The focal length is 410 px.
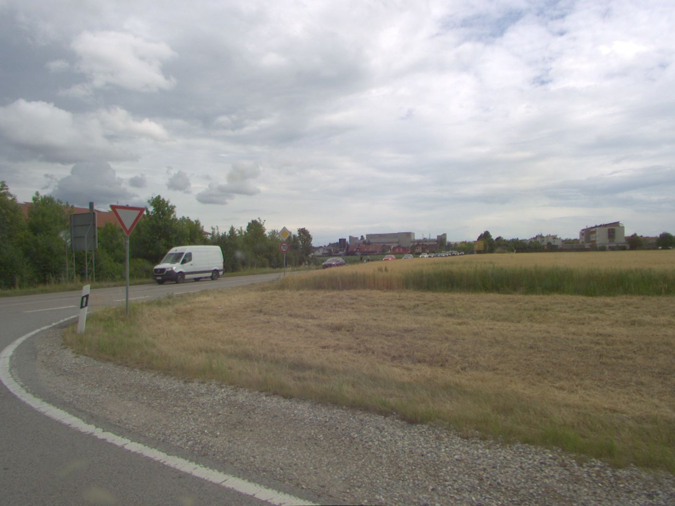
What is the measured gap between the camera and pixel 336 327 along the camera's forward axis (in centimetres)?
910

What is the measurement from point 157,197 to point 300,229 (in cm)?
3331

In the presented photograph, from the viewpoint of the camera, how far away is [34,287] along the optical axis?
25216 mm

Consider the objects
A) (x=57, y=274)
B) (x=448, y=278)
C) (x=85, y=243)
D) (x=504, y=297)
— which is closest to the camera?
(x=504, y=297)

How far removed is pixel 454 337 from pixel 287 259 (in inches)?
2224

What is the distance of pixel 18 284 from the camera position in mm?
24164

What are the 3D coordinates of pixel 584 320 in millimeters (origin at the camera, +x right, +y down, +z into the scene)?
(5940, 1556, 9929)

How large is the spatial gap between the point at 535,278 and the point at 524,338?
31.1ft

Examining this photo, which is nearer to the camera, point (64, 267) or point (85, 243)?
point (85, 243)

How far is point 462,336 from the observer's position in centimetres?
804

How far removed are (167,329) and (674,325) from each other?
36.7 feet

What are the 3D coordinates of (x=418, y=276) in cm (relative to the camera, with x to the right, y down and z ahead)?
(355, 100, 1810)

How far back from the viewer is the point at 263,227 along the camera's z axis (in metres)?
59.2

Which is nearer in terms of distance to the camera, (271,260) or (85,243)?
(85,243)

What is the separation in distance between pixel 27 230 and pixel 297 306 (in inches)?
1256

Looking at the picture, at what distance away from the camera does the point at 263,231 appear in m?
59.1

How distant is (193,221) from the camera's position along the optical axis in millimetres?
49192

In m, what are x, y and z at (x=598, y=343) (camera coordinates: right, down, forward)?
(4.69, 1.56, 7.42)

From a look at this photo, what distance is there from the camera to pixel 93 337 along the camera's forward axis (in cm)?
762

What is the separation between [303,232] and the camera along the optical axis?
73956mm

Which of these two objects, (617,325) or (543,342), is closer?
(543,342)

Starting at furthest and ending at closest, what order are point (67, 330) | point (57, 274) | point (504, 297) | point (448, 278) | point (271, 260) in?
1. point (271, 260)
2. point (57, 274)
3. point (448, 278)
4. point (504, 297)
5. point (67, 330)

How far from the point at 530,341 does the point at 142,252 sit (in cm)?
4333
